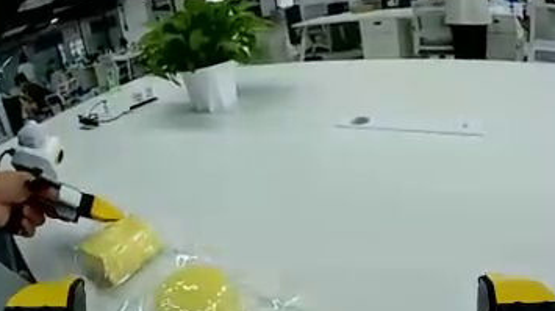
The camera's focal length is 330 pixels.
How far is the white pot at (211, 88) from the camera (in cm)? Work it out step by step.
Physical size: about 13.3 cm
Opposite edges: (190, 95), (235, 83)
Apparent size = sqrt((235 - 190)^2 + (95 - 83)^2) = 47 px
Distance from the camera = focal length * physical size / apparent size = 330 * 13.3 / 47 = 93.4 cm
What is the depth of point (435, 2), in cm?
251.7
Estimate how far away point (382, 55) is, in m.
3.069
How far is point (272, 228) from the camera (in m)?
0.395
